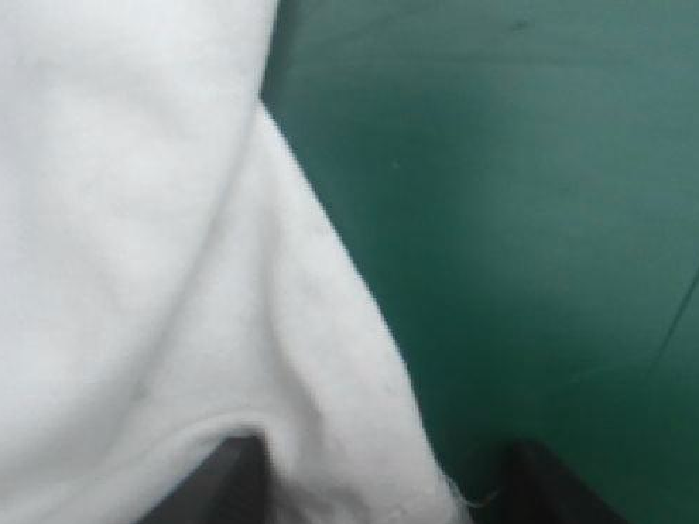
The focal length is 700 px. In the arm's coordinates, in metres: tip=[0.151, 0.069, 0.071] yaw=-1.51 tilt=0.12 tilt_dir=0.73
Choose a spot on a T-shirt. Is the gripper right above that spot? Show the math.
T-shirt: at (96, 253)
Where the gripper would land: (383, 488)
Offset right in the picture ≈ -0.043 m
Offset up in the picture ≈ 0.043 m
Picture right, in the arm's axes = (cos(yaw), sin(yaw)) = (cos(-1.51), sin(-1.51)) = (0.061, -0.998)
Picture up, in the arm's axes = (-sin(yaw), cos(yaw)) = (0.998, 0.061)
Move = offset right · picture right + offset up · picture up = -0.043 · (0.061, -0.998) + 0.043 · (0.998, 0.061) = (0.040, 0.046) m
New position = tip + move = (0.151, 0.069) + (0.040, 0.046) = (0.191, 0.115) m
Distance to move = √(0.040² + 0.046²) = 0.061 m
Lined up (within 0.02 m)? 0.061 ≥ 0.02, so no
